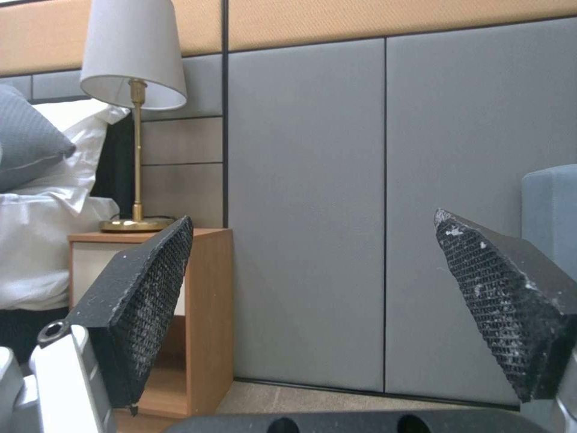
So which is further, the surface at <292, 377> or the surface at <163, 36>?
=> the surface at <292, 377>
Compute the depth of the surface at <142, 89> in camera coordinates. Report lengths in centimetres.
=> 95.7 cm
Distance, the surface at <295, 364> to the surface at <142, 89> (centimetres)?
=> 87.9 cm
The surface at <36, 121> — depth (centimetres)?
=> 83.7 cm
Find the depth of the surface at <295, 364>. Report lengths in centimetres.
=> 104.7 cm
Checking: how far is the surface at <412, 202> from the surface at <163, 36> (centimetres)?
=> 88.3 cm
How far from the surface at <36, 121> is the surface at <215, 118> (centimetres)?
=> 51.8 cm
